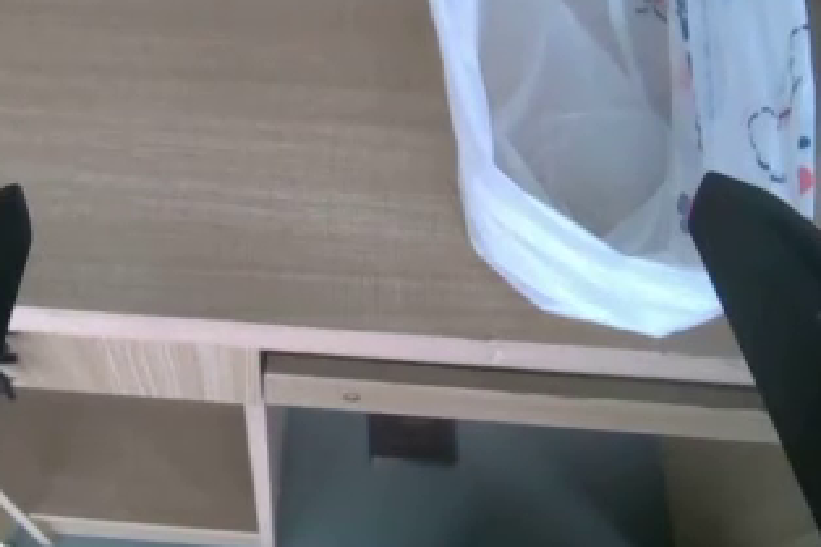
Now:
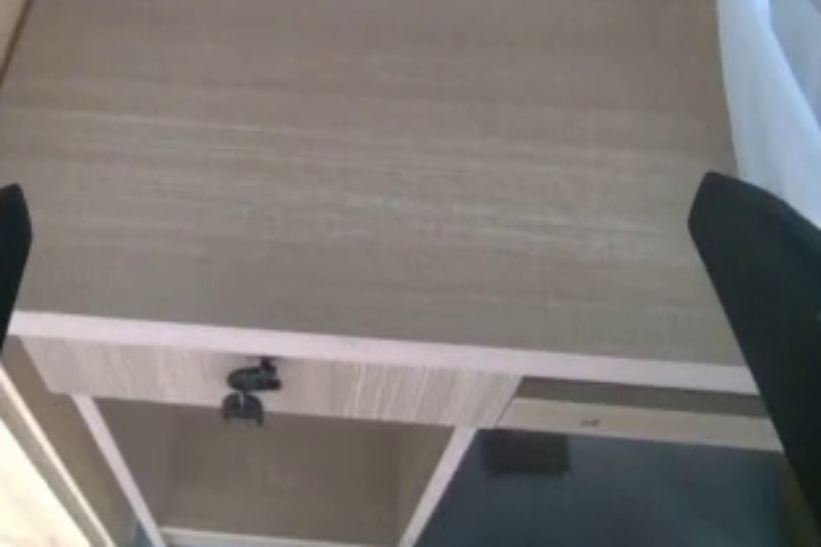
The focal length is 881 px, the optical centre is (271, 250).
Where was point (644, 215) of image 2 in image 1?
[369, 190]
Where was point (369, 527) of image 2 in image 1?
[233, 512]
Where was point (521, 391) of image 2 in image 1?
[267, 365]
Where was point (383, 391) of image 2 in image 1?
[137, 366]
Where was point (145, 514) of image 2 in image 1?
[5, 500]
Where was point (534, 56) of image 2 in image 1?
[292, 36]
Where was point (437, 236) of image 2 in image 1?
[160, 211]
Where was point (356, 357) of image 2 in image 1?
[69, 328]
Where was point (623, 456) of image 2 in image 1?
[511, 443]
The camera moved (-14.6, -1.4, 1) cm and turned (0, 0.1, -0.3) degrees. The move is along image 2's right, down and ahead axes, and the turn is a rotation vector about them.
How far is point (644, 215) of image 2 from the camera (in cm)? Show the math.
In image 1: (369, 190)
Lens distortion: small
With the camera's turn undone = (369, 190) rotated by (0, -0.1, 0.3) degrees = (368, 191)
Disparity in x = 368 − 644 = -276 px
Pixels from centre = 368 − 271 = 97 px
Depth = (focal length × move right − pixels from centre × move ahead) / disparity = (881 × (-14.6) − 97 × 1) / (-276) = (-12862.6 − 97) / (-276) = -12959.6 / (-276) = 47.0 cm
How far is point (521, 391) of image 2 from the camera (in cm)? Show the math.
In image 1: (267, 365)
Lens distortion: small
With the camera's turn undone = (267, 365) rotated by (0, -0.1, 0.3) degrees = (265, 365)
Disparity in x = 265 − 521 = -256 px
Pixels from centre = 265 − 271 = -6 px
Depth = (focal length × move right − pixels from centre × move ahead) / disparity = (881 × (-14.6) − (-6) × 1) / (-256) = (-12862.6 − (-6)) / (-256) = -12856.6 / (-256) = 50.2 cm
